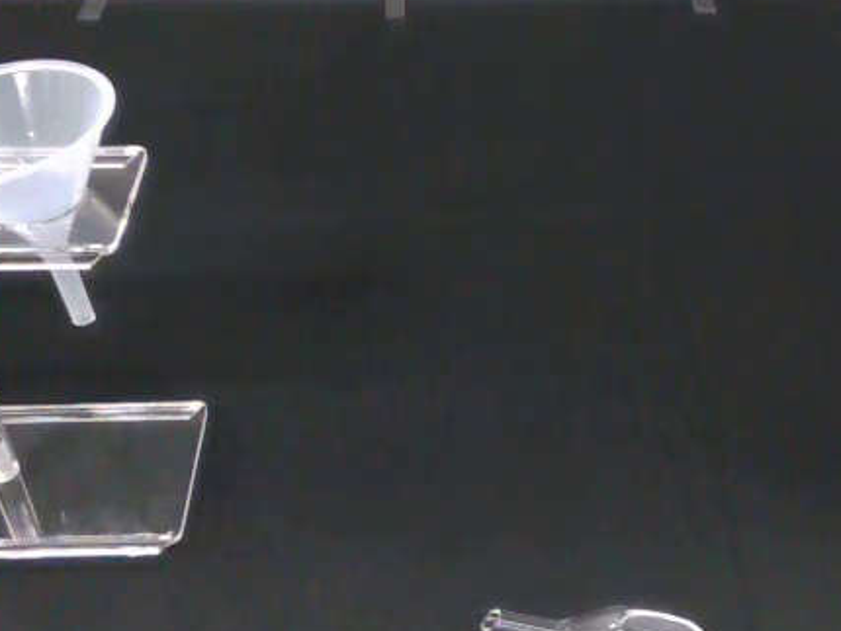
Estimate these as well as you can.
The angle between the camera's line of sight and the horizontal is 42 deg.
